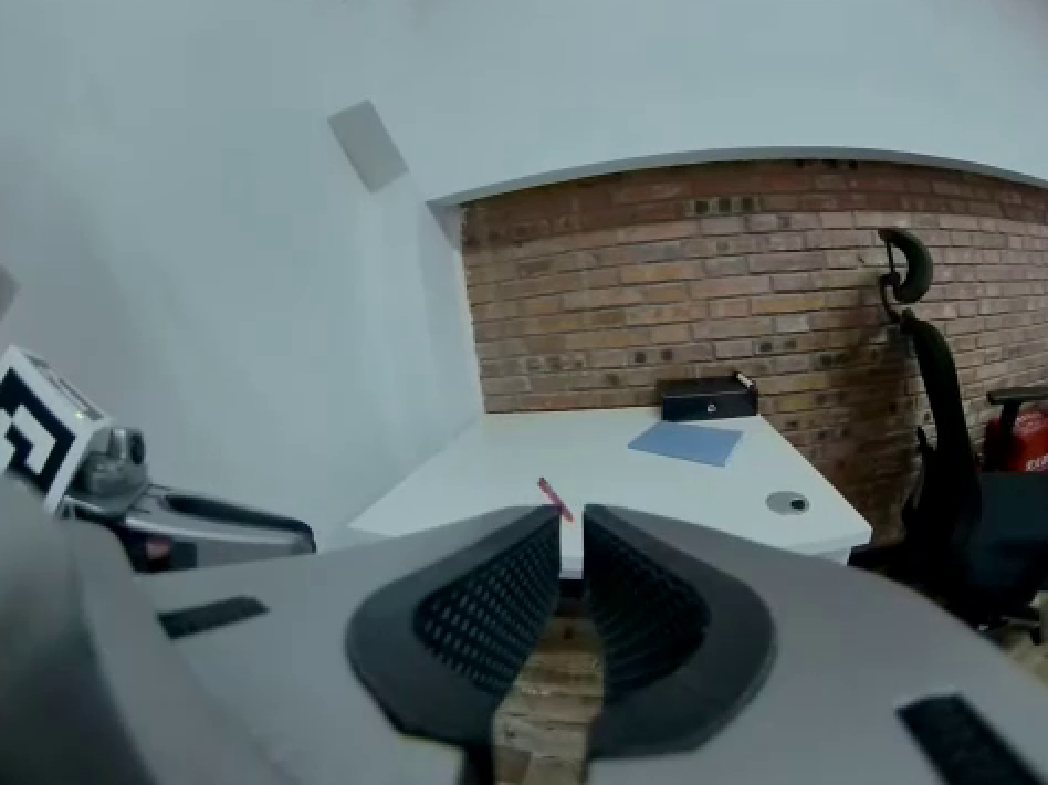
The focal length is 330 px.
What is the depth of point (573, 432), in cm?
83.2
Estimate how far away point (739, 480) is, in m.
0.515
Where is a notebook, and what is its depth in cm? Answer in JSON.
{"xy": [675, 441], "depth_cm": 69.7}
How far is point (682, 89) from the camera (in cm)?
70.2
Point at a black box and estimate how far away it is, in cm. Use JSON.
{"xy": [730, 396], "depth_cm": 78.0}
